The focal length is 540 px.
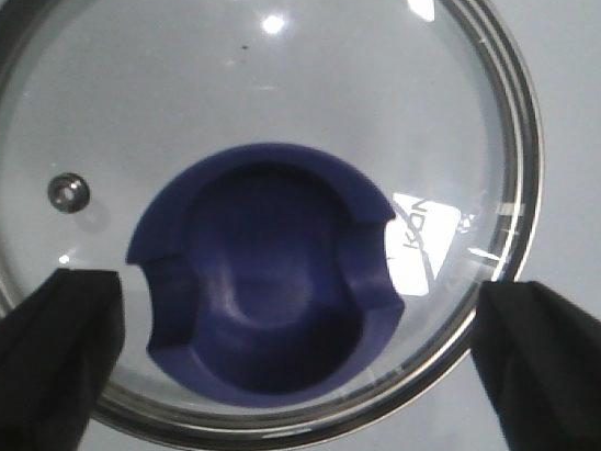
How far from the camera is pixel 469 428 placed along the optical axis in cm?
21.1

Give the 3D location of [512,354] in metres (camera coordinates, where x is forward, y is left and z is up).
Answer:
(0.084, -0.033, -0.020)

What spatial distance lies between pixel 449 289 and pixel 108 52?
135 mm

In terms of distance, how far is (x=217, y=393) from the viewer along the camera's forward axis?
0.120m

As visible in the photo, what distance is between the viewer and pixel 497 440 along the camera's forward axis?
0.214 meters

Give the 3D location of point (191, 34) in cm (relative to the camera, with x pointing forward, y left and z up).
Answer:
(15.2, 3.1, 5.5)

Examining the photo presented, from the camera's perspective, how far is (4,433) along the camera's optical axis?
0.064 meters

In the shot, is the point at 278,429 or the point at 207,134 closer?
the point at 207,134

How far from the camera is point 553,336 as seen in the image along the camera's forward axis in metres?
0.084

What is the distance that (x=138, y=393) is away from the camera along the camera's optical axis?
0.187 metres

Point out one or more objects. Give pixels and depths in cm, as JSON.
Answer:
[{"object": "lid", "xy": [283, 94], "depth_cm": 16.1}]

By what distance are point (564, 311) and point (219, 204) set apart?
6.9cm

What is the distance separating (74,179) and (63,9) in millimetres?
48

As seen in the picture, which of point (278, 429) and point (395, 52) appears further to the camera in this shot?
point (278, 429)

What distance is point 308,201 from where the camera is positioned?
0.119m

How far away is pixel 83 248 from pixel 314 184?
0.293ft

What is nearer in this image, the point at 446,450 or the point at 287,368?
the point at 287,368

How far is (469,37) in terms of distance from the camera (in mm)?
162
